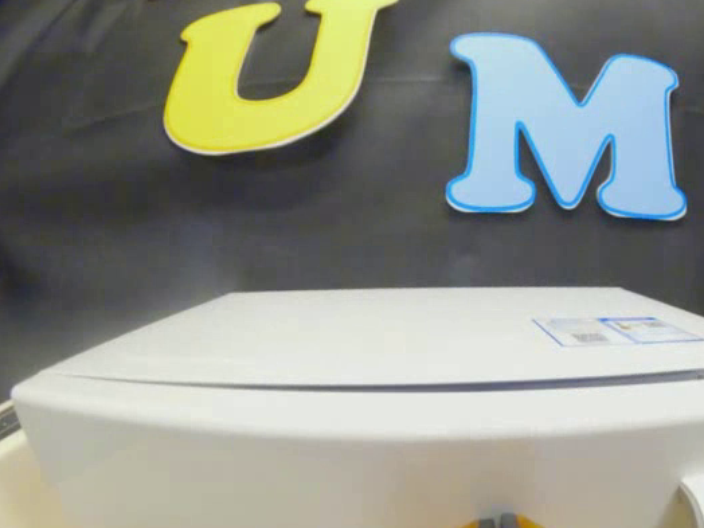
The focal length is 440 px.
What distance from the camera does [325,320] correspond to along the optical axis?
28.8cm

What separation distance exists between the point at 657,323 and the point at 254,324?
271 mm

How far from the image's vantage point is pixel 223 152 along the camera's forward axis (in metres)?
0.56

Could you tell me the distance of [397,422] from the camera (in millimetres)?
128

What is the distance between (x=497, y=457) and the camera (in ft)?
0.39

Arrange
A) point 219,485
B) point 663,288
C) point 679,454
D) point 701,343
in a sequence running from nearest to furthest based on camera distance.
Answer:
point 679,454
point 219,485
point 701,343
point 663,288

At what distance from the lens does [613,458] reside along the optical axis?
112mm

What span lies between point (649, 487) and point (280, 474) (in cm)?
13.8

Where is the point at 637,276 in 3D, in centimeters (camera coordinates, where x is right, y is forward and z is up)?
(39.2, 50.1, -0.8)

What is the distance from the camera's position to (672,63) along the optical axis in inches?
20.10

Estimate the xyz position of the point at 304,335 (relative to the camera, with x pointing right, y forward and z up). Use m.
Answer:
(-0.029, 0.247, -0.045)

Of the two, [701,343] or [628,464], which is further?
[701,343]

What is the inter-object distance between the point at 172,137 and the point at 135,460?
1.792 ft

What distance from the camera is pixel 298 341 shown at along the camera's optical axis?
9.17 inches

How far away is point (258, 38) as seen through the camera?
58.1 cm

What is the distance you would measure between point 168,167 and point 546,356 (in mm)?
580

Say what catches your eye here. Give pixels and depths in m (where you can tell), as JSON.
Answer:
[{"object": "white microwave", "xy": [384, 469], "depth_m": 0.127}, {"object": "small white appliance", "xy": [14, 496]}]

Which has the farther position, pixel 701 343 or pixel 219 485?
pixel 701 343
